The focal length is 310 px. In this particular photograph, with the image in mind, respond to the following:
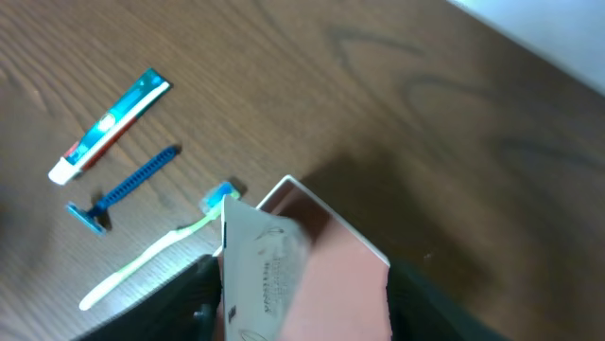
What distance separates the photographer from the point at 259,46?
1.063ft

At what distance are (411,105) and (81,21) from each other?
14.61 inches

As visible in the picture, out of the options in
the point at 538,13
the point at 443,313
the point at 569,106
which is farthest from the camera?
the point at 569,106

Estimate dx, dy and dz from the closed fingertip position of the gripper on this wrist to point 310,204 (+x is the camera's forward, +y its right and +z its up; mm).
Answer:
(207, 11, 1)

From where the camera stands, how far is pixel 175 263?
0.992 ft

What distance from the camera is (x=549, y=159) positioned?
0.971 ft

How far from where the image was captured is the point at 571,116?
0.982 ft

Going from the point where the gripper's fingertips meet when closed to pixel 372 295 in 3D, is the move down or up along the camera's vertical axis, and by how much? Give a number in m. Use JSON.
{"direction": "down", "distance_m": 0.084}

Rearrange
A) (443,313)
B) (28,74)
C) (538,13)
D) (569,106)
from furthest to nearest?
(28,74), (569,106), (538,13), (443,313)

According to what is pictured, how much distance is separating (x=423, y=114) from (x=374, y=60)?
0.074m

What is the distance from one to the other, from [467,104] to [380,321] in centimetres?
22.8

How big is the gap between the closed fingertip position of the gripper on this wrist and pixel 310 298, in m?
0.216

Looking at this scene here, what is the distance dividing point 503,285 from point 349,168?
0.593ft

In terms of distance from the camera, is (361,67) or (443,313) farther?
(361,67)

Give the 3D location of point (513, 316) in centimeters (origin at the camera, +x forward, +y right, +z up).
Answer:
(28.1, 19.8, -13.7)

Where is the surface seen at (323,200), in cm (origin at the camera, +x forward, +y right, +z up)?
(30.2, 2.4, -3.1)

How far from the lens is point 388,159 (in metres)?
0.304

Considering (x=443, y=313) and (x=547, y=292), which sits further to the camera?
(x=547, y=292)

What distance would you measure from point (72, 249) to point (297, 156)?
0.248m

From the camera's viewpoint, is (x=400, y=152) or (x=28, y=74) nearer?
(x=400, y=152)

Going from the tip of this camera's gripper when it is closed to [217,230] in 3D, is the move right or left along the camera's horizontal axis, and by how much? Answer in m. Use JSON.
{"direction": "left", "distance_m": 0.081}

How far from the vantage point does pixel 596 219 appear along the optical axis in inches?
11.32

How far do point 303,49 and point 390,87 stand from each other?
0.323 feet

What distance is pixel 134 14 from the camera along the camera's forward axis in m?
0.336

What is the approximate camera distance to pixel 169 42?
33.0 centimetres

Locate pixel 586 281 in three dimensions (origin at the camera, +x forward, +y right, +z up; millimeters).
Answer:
(282, 265, -104)

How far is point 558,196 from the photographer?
0.292m
